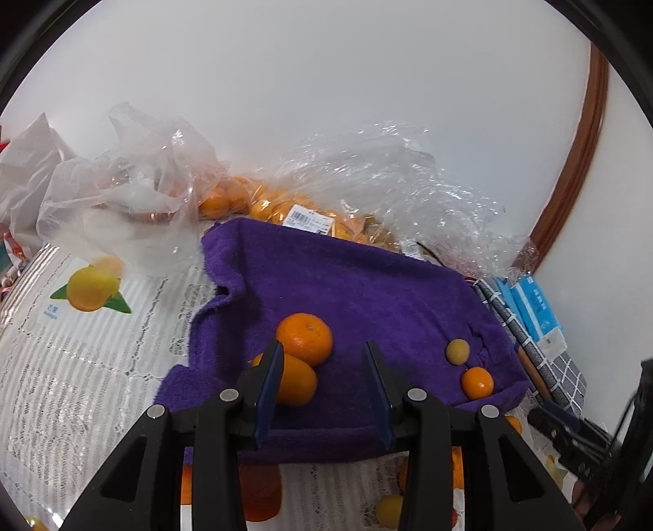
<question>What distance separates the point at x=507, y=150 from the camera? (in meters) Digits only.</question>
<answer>0.378</answer>
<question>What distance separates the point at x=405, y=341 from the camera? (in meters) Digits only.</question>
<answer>0.239</answer>
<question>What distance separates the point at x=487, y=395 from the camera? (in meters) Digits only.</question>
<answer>0.188</answer>
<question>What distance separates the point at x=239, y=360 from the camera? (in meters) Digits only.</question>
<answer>0.153</answer>
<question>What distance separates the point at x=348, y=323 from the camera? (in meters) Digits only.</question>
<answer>0.231</answer>
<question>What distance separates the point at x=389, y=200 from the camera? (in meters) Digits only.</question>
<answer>0.378</answer>
